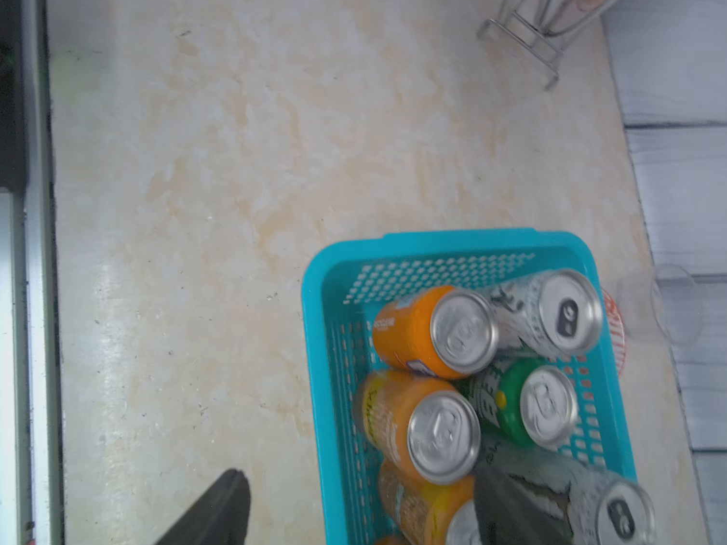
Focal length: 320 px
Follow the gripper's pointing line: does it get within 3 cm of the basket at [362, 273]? Yes.
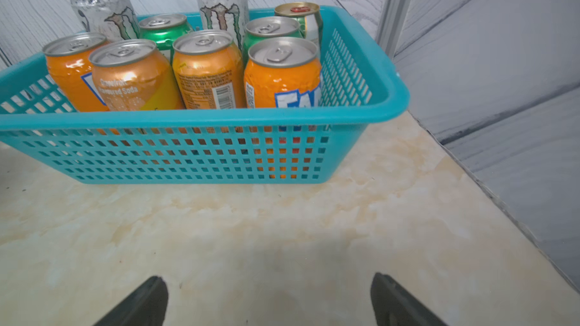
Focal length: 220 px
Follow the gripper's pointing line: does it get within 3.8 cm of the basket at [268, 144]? Yes.
